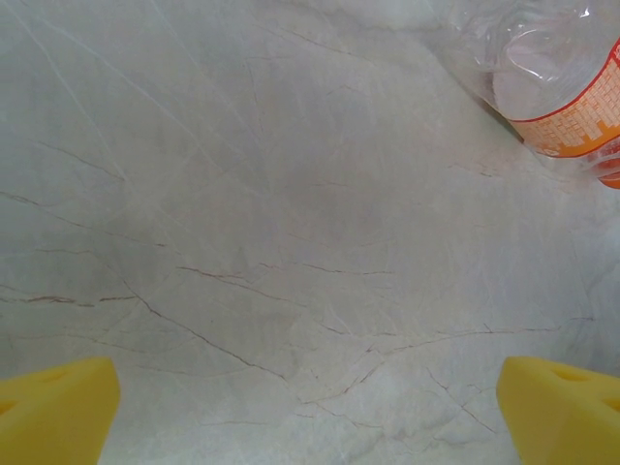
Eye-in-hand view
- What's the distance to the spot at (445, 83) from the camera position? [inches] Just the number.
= 7.2
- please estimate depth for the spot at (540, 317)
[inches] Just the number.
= 8.2
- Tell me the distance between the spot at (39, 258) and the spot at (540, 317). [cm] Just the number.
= 23.3
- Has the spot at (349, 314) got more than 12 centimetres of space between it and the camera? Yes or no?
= yes
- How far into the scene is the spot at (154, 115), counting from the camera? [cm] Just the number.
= 12.1
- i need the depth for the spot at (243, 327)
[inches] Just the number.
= 5.2
